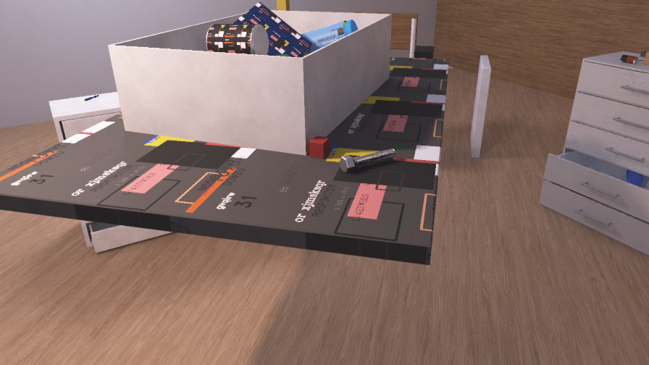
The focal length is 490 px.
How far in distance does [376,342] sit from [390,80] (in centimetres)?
88.6

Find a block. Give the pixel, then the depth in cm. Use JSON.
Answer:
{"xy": [319, 147], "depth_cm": 84.1}

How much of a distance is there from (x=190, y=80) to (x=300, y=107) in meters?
0.217

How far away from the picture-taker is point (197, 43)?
1172mm

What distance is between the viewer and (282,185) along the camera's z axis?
2.486ft

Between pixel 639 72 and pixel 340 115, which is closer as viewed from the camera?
pixel 340 115

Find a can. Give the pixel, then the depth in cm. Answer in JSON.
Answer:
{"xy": [237, 39], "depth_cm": 96.9}

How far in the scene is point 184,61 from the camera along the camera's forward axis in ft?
2.869

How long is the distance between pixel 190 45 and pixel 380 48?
465mm

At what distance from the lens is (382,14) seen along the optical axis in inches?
51.19

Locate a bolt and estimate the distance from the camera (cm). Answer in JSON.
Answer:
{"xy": [352, 163], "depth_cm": 78.6}

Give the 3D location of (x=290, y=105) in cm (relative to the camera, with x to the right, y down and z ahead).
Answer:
(-5.8, -13.2, 83.4)

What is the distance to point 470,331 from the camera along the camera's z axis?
170.4cm

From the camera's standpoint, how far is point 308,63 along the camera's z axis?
817 millimetres

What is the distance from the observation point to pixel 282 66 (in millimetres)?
810

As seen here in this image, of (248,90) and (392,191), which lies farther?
(248,90)

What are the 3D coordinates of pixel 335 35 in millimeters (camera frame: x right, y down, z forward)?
(28, -370, 1230)

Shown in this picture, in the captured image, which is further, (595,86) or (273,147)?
(595,86)

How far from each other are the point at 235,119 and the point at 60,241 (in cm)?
178.5

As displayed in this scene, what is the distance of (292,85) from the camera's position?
81.8 centimetres
